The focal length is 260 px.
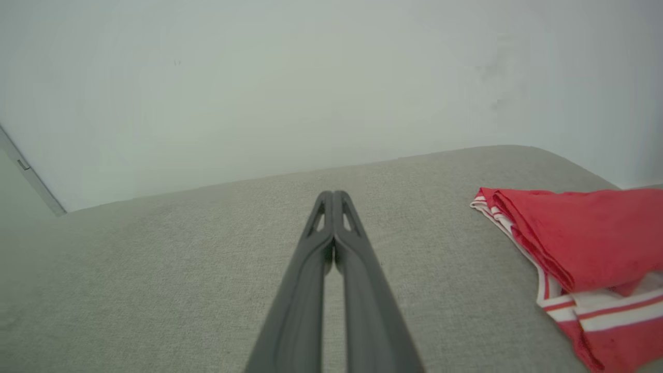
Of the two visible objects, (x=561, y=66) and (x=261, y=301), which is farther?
(x=561, y=66)

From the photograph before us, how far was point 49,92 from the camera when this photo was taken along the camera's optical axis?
67.4 centimetres

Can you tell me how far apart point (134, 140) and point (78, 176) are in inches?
11.36

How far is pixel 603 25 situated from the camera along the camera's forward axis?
52.4cm

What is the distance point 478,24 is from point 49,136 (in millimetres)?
1219

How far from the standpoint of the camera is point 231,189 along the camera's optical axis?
0.496 metres

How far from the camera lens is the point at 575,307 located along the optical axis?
0.591ft

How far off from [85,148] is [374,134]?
86.6cm

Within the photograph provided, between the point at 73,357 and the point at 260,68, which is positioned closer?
the point at 73,357

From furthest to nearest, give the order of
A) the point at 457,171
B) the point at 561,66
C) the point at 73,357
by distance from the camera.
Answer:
the point at 561,66 > the point at 457,171 > the point at 73,357

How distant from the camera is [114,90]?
2.168 feet

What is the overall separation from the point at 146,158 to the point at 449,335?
2.859 feet

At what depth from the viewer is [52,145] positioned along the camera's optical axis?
75.5 cm

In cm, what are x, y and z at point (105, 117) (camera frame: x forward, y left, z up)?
(69.8, 63.3, 18.6)

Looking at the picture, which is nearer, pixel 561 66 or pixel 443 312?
pixel 443 312

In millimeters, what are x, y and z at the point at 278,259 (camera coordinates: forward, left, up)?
(288, 58, -86)

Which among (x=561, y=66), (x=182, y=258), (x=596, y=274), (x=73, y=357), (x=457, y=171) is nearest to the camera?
(x=596, y=274)

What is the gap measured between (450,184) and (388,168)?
11.5cm

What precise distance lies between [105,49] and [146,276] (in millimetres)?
643

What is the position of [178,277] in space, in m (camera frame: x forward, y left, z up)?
(0.291, 0.175, -0.110)

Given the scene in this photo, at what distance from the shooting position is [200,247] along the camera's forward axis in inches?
13.15

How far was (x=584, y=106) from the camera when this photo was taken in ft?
1.996

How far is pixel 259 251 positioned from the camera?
0.306 m
